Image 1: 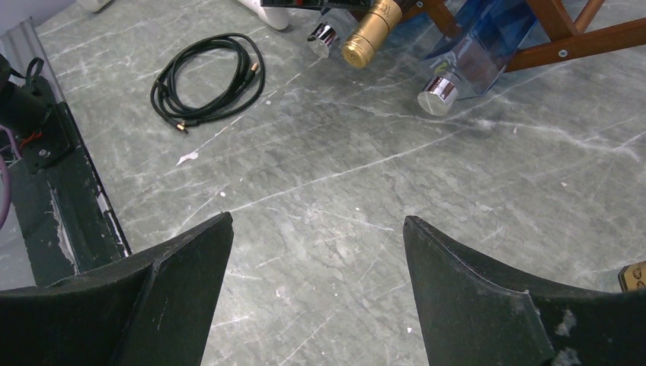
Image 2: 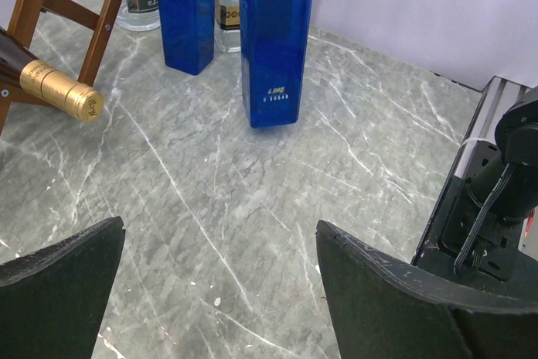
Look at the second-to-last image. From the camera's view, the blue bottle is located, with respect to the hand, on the right.
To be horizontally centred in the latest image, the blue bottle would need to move right.
